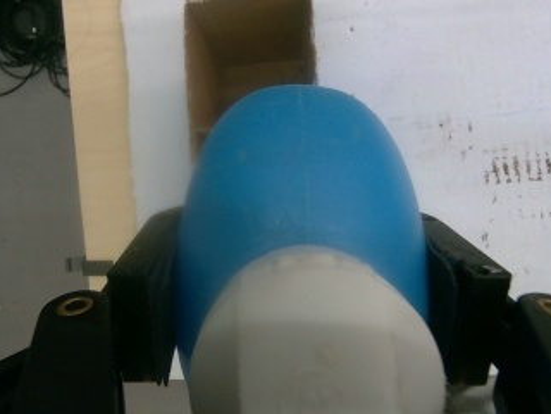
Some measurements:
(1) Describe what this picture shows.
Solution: A black gripper holds a rounded blue and whitish object over a white board that has a rectangular opening in it.
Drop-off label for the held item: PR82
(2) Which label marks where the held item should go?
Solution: The held item should go to PR82.
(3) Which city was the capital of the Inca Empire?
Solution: The capital of the Inca Empire was Cusco.
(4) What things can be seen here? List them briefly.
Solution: Rounded two-tone object, black gripper, white board with an opening, cables, table edge
(5) Let me know the depth of the white cap at pixel (x=315, y=345).
Solution: 55 mm.
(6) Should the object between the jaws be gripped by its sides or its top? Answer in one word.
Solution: Sides
